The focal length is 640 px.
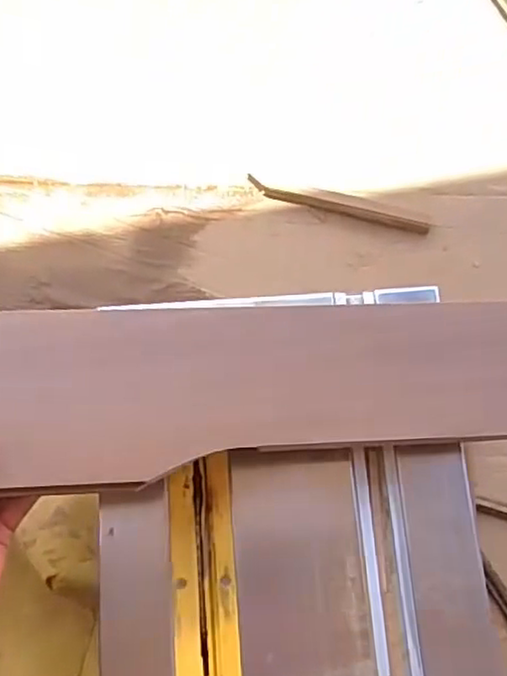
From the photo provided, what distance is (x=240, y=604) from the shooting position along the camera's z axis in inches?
18.75

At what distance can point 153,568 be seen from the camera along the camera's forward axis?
48.2 cm

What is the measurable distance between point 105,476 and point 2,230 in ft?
1.743

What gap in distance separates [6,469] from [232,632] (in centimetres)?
20.6

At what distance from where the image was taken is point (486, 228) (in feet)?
2.805

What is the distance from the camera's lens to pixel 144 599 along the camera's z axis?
18.69 inches

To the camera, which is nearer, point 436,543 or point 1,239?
point 436,543

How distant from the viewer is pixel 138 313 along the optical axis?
0.491m

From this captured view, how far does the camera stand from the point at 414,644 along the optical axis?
47.0cm

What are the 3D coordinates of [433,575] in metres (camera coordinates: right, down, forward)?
(0.139, 0.183, 0.485)

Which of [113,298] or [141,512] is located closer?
[141,512]

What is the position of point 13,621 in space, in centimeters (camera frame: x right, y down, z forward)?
(-24.3, 28.7, 62.7)

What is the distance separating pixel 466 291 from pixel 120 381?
1.764ft

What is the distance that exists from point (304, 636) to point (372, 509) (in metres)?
0.109

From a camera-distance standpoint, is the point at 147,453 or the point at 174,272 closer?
the point at 147,453

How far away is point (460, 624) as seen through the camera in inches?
18.76

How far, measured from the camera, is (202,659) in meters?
0.464

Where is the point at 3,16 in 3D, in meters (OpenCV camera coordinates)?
(-0.418, -0.536, 1.093)

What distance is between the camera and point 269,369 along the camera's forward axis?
1.635ft

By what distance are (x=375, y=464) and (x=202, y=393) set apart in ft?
0.496

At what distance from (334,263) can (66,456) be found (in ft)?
1.665
